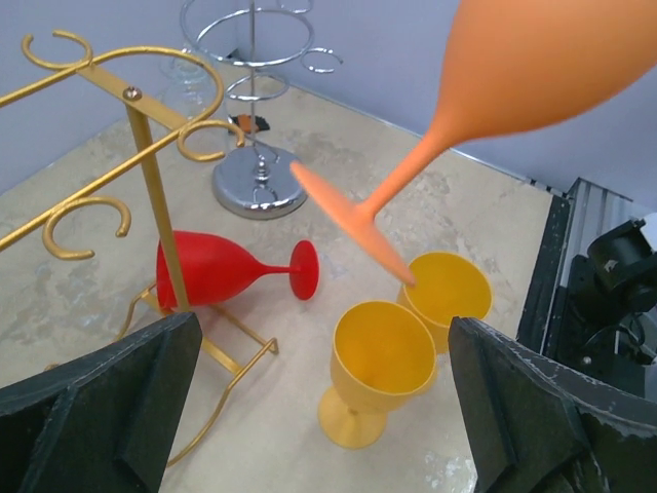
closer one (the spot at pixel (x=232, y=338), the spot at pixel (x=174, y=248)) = the spot at pixel (x=174, y=248)
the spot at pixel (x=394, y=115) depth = 34 inches
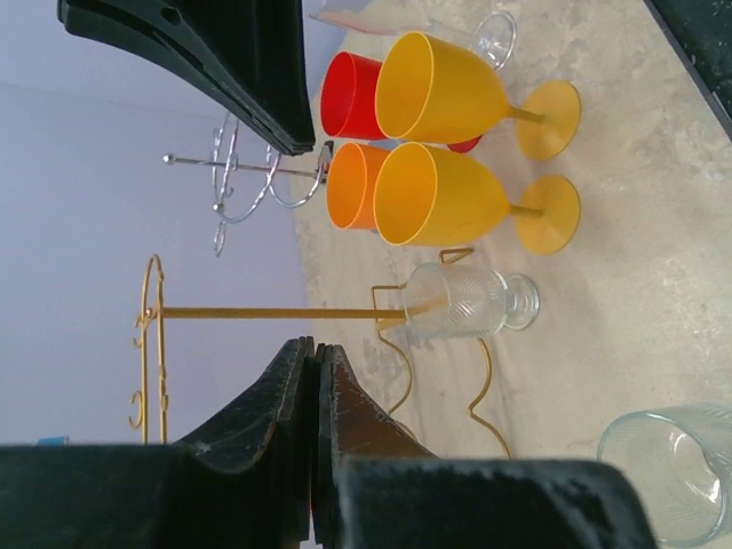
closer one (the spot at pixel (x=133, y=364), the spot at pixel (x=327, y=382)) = the spot at pixel (x=327, y=382)
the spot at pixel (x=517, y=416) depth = 19 inches
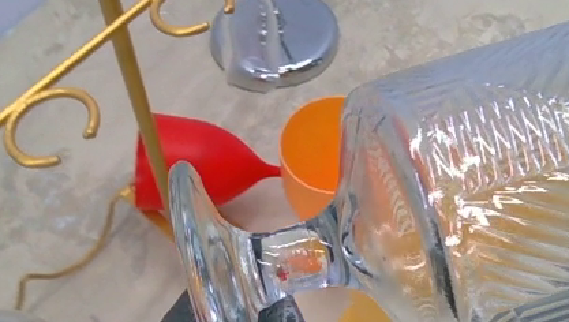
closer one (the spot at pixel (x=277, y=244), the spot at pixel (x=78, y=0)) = the spot at pixel (x=277, y=244)
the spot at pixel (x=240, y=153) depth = 20 inches
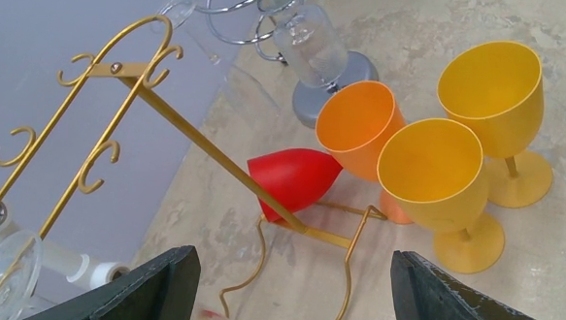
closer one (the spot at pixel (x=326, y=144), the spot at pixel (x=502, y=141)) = the spot at pixel (x=502, y=141)
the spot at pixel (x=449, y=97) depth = 15 inches
